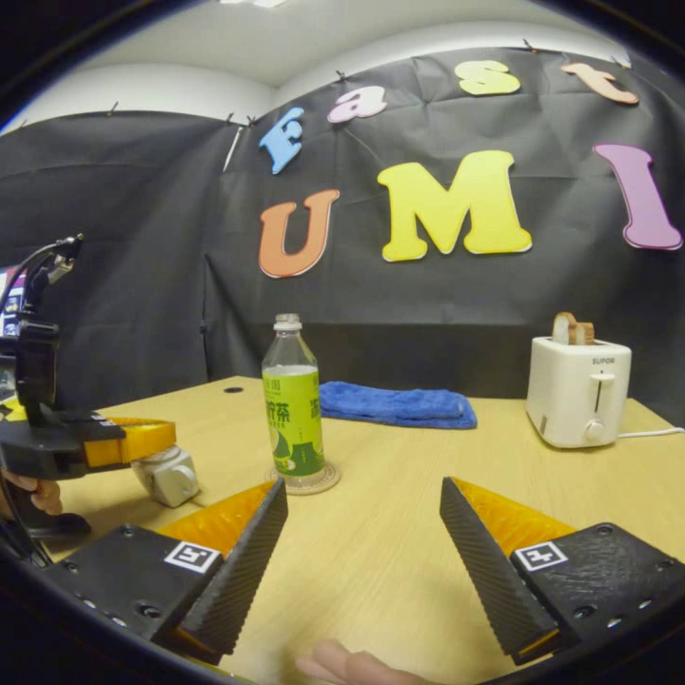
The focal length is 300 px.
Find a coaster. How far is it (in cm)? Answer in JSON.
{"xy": [314, 486], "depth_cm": 31.5}
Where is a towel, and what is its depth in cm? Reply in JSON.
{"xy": [395, 407], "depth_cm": 54.4}
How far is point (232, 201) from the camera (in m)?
1.12
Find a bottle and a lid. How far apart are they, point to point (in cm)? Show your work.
Bottle: pixel (289, 362), depth ≈ 30.3 cm
Lid: pixel (289, 320), depth ≈ 31.6 cm
Offset in the image plane ≈ 5.1 cm
Depth offset = 31.6 - 30.3 = 1.3 cm
Distance = √(offset in the image plane² + depth offset²) = √(5.1² + 1.3²) = 5.3 cm
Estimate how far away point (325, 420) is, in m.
0.56
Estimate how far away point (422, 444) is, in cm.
43.3
